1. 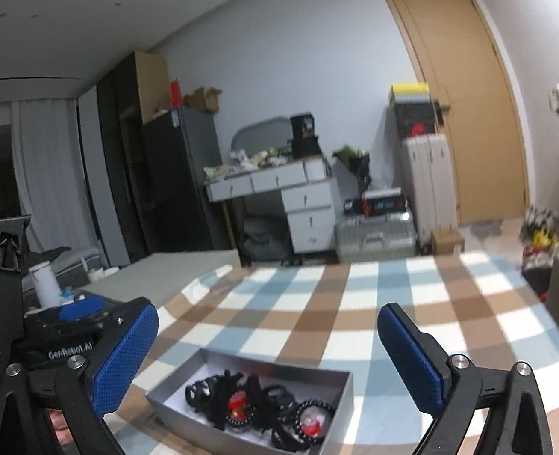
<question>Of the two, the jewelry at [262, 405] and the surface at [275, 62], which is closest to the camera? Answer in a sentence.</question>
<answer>The jewelry at [262, 405] is in front.</answer>
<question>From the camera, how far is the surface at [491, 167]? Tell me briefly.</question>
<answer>About 1.61m.</answer>
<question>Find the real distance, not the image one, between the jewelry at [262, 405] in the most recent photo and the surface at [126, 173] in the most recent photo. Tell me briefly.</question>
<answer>Best guess: 2.79m.</answer>
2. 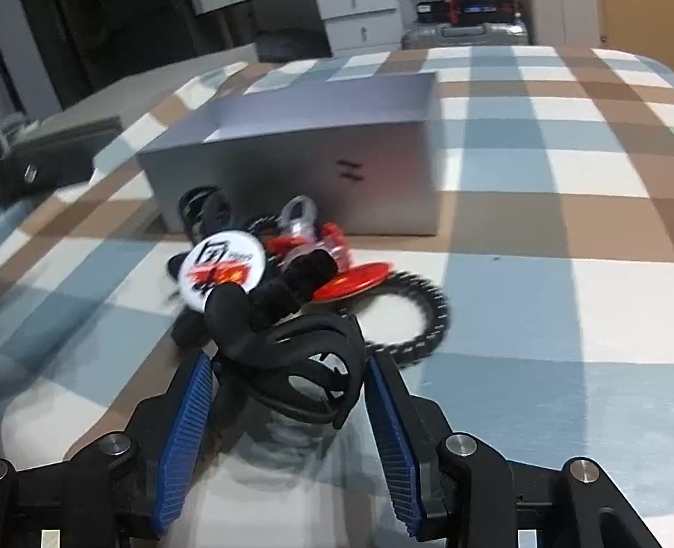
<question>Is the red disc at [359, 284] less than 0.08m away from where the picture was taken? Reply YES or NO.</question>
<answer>NO.</answer>
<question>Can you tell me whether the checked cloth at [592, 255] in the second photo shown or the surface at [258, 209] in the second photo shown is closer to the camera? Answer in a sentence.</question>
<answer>The closer one is the checked cloth at [592, 255] in the second photo shown.</answer>
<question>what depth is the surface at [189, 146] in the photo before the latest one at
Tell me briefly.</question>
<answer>Around 1.98m.</answer>
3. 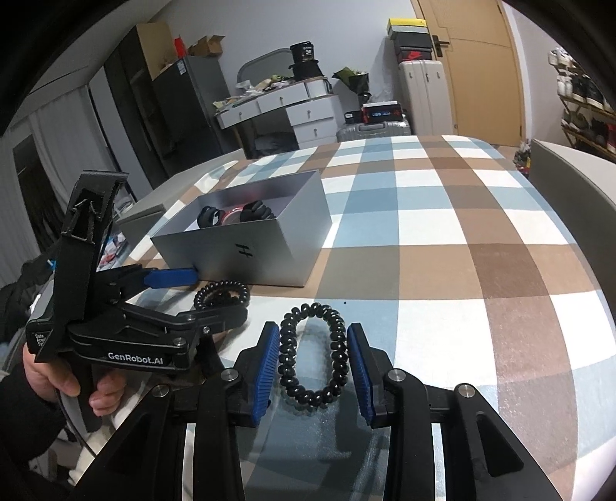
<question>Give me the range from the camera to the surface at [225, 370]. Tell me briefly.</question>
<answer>Approximately 0.08m.</answer>
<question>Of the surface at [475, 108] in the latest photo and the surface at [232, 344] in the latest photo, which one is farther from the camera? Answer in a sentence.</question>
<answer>The surface at [475, 108] in the latest photo is the farther one.</answer>
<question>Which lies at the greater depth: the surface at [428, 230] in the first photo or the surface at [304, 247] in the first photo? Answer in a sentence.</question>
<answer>I'd go with the surface at [304, 247] in the first photo.</answer>
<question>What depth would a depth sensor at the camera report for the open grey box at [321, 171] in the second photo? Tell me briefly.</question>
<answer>0.22m.</answer>
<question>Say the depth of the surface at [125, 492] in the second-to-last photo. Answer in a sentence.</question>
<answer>It's about 0.06m away.</answer>
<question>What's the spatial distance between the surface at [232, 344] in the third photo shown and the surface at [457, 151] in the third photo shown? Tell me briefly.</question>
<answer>Looks like 0.47m.</answer>
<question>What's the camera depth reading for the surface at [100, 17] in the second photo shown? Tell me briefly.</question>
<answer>Roughly 1.86m.</answer>
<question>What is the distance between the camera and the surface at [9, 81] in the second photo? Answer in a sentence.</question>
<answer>The depth is 2.25m.</answer>
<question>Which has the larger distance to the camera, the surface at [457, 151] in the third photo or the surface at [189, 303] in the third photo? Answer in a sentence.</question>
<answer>I think the surface at [457, 151] in the third photo.</answer>
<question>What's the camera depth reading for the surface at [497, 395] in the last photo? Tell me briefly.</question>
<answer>0.09m or so.</answer>
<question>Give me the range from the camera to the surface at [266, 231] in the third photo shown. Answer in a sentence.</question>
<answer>I'd say 0.16m.</answer>
